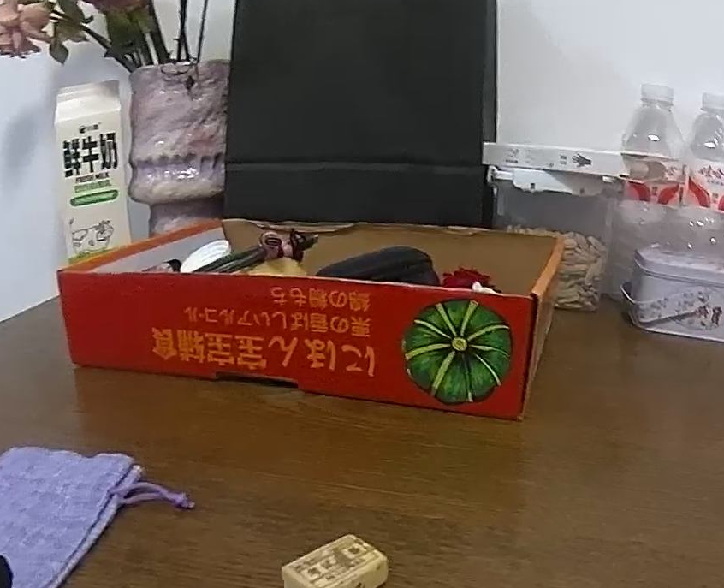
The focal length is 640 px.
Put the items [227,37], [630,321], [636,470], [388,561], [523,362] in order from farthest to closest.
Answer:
[227,37] > [630,321] > [523,362] > [636,470] > [388,561]

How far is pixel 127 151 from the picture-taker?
2.163 ft

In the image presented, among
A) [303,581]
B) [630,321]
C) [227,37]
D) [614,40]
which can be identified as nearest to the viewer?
[303,581]

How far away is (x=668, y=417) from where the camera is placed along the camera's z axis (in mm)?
340

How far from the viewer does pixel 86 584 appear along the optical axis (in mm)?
206

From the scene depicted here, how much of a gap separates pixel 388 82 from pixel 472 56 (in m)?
0.08

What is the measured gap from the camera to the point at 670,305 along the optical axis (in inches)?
19.47

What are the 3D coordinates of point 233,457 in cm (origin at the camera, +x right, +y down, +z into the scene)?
(-6.4, 7.8, 30.0)

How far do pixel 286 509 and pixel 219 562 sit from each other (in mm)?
43

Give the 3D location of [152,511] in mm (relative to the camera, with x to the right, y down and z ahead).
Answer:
(-93, 90, 254)

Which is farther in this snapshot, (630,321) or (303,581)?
(630,321)

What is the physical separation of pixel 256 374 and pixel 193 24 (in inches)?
21.07

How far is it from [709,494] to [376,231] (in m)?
0.38

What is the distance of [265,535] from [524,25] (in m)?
0.57

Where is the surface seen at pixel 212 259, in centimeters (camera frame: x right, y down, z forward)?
(-11.1, -2.9, 46.8)

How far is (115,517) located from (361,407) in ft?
0.50

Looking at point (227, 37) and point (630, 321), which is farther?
point (227, 37)

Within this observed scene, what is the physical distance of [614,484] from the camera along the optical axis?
268mm

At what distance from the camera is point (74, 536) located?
23.0 cm

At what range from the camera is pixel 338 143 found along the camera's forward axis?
58.6 centimetres

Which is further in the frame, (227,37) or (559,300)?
(227,37)

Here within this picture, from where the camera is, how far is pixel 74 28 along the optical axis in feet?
1.95

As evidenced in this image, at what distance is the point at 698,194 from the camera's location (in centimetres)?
54.7
